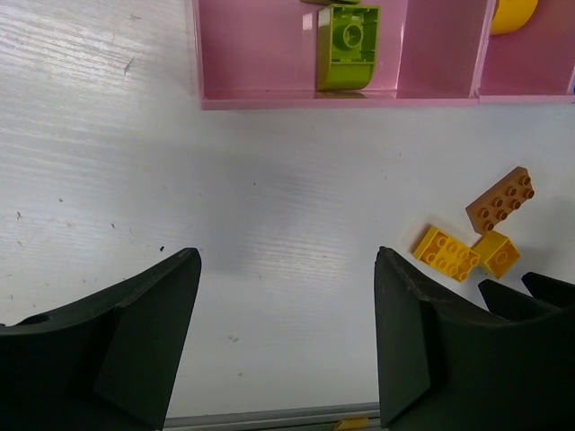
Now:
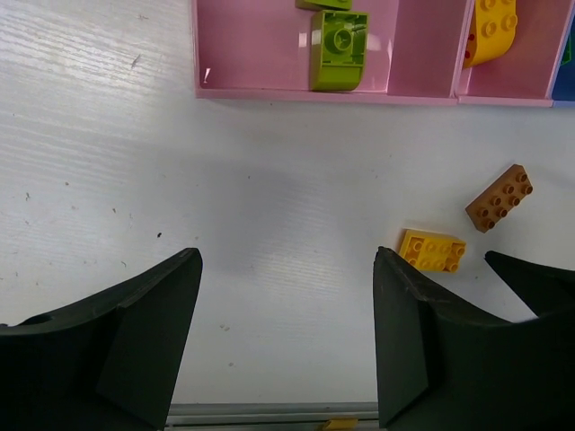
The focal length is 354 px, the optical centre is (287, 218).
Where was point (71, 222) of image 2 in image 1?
[67, 240]
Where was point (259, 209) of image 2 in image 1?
[265, 217]
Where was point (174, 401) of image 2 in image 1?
[182, 412]
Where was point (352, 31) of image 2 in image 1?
[362, 26]
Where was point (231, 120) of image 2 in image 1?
[234, 125]
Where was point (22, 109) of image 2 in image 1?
[6, 123]
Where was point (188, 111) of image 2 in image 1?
[187, 117]
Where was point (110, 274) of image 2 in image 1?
hidden
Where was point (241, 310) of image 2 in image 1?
[249, 319]
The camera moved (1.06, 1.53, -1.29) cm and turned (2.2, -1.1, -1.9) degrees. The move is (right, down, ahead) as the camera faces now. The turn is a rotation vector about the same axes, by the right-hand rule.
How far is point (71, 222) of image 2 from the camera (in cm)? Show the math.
Same point in image 1: (67, 240)
Lens distortion: small
With the camera's turn undone = (67, 240) rotated by (-2.2, 1.1, 1.9) degrees = (75, 246)
Shift in y = 246 − 222 = 24 px
Pixels from centre = 246 − 218 = 28 px
Depth = (focal length × move down − pixels from centre × move ahead) / shift = (354 × 1.53 − 28 × (-1.29)) / 24 = (541.62 − (-36.12)) / 24 = 577.74 / 24 = 24.1 cm
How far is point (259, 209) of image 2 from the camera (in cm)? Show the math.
Same point in image 1: (265, 217)
Lens distortion: small
With the camera's turn undone = (265, 217) rotated by (-2.2, 1.1, 1.9) degrees = (272, 230)
Shift in y = 230 − 209 = 21 px
Pixels from centre = 230 − 218 = 12 px
Depth = (focal length × move down − pixels from centre × move ahead) / shift = (354 × 1.53 − 12 × (-1.29)) / 21 = (541.62 − (-15.48)) / 21 = 557.1 / 21 = 26.5 cm
